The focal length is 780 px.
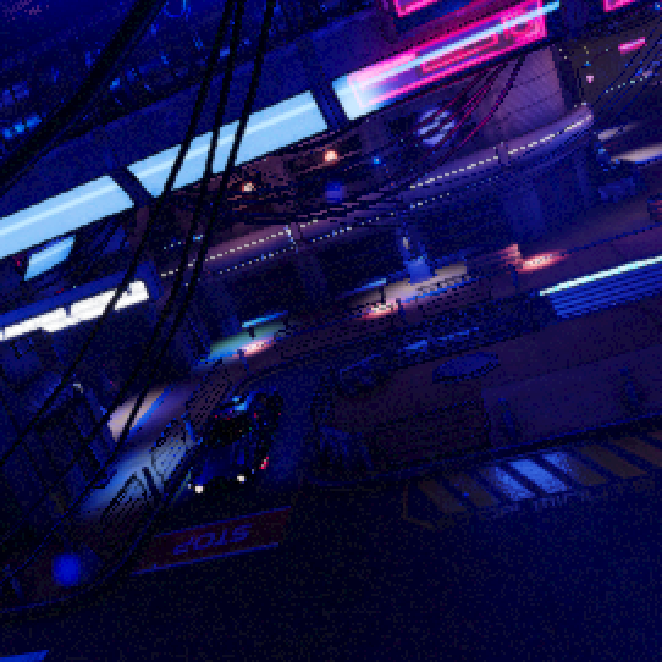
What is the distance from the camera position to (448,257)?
38373 millimetres

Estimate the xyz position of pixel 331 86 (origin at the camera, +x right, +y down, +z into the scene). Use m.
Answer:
(-0.12, -5.10, 16.69)

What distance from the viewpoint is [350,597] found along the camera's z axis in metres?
15.8

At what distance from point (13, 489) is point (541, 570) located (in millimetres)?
15597

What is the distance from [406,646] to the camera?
13946 mm

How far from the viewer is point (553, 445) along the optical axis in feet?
62.8

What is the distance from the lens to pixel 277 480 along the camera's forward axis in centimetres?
2222

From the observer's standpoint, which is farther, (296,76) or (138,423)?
(138,423)

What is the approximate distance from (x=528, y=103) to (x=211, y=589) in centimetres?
2690

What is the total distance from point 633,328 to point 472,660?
1346cm

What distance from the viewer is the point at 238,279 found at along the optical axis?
40.1 metres

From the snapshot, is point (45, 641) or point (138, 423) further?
point (138, 423)

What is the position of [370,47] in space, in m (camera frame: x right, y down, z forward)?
(0.67, -5.71, 16.27)

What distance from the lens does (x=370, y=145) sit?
121ft

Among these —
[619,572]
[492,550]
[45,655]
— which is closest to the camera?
[619,572]

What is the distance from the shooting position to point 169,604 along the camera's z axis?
17604 mm

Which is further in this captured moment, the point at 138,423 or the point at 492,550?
the point at 138,423

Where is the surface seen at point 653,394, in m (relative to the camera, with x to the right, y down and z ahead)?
(7.38, 1.52, 19.62)

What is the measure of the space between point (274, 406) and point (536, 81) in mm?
20283

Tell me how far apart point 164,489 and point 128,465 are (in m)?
3.81

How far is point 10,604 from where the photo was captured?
19616 mm

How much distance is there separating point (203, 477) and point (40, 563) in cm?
545

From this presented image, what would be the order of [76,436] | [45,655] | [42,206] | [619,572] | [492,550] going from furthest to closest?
1. [76,436]
2. [42,206]
3. [45,655]
4. [492,550]
5. [619,572]
